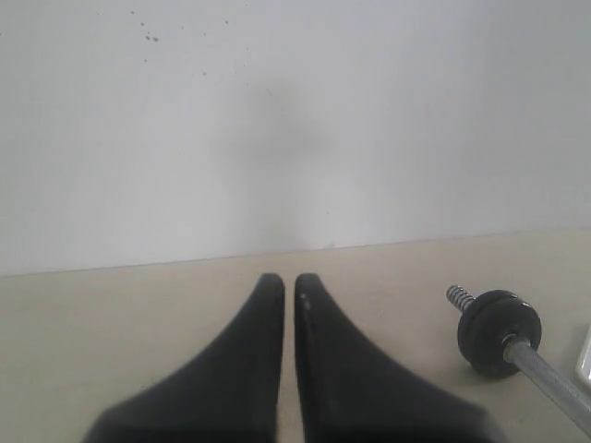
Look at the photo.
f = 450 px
Question: does the camera sit more than 40 in from point (439, 299)
Answer yes or no.
Answer: no

Question: Can you tell me which is farther away, point (379, 256) or point (16, 398)?
Answer: point (379, 256)

Question: Estimate how far from the lens point (194, 216) is. Report lengths in inches. Number only.
Answer: 27.0

Question: distance from point (439, 299) to point (16, 398) (inches)? Number only.
Answer: 20.7

Question: Is distance camera to point (192, 281) smaller than 46 in? Answer yes or no.
Answer: yes

